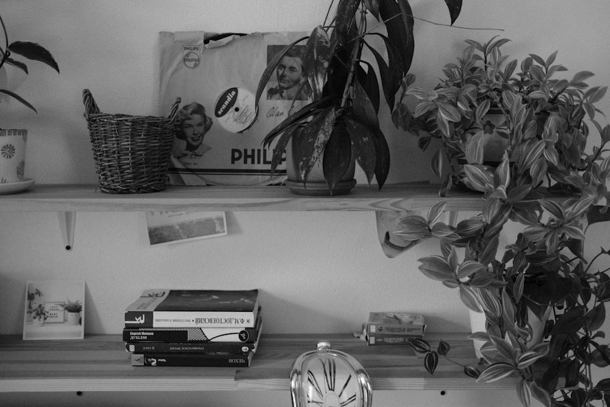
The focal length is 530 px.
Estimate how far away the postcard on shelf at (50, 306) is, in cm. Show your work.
Opposite edges: (24, 310), (85, 310)
Actual size ≈ 15.5 cm
Size in the image = 85 − 24 = 61 px
Distance = focal length × actual size / size in the image = 530 × 15.5 / 61 = 134.7 cm
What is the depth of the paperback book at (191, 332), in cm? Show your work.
Opposite edges: (123, 341), (261, 321)
Actual size ≈ 31.3 cm
Size in the image = √((261 − 123)² + (341 − 321)²) = 139 px
Distance = focal length × actual size / size in the image = 530 × 31.3 / 139 = 119.3 cm
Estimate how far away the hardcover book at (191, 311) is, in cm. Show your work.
Opposite edges: (125, 309), (257, 309)
Actual size ≈ 29.7 cm
Size in the image = 257 − 125 = 132 px
Distance = focal length × actual size / size in the image = 530 × 29.7 / 132 = 119.2 cm
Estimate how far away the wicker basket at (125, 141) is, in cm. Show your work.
Opposite edges: (83, 89), (163, 190)
Actual size ≈ 26.7 cm
Size in the image = √((163 − 83)² + (190 − 89)²) = 129 px
Distance = focal length × actual size / size in the image = 530 × 26.7 / 129 = 109.7 cm
